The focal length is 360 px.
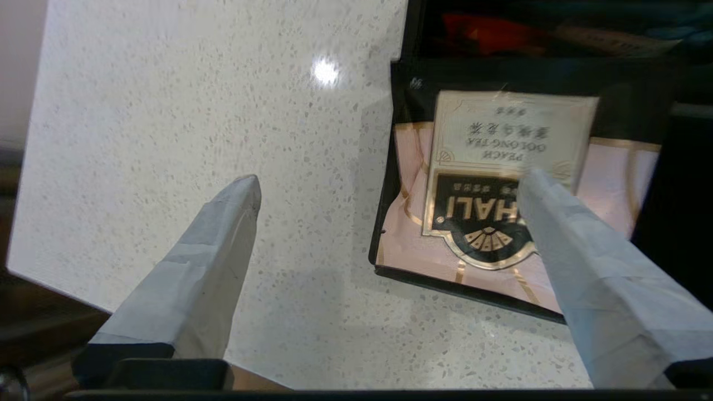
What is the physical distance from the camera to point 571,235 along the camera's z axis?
0.297ft

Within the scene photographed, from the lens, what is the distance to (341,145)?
24.4 cm

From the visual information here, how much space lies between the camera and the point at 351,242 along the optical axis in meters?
0.241

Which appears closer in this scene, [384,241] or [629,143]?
[629,143]

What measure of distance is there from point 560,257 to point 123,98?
0.346m

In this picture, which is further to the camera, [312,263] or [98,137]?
[98,137]

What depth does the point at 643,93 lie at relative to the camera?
0.382 ft

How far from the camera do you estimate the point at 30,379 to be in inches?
46.11

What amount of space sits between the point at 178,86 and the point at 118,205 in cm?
11.5

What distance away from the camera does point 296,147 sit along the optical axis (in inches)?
10.03

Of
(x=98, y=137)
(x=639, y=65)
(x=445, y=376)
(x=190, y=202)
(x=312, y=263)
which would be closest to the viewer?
(x=639, y=65)

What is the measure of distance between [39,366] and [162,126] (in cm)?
144.0

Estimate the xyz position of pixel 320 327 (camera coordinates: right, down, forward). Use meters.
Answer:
(-0.023, 0.084, 0.248)

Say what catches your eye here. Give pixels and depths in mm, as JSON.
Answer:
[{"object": "tea sachet", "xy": [502, 189], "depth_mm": 137}]

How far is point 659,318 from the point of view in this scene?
0.068 meters

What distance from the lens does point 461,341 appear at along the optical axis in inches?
8.55

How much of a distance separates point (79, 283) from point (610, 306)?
393 millimetres

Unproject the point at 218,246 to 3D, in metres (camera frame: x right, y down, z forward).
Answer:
(-0.034, 0.011, 0.092)
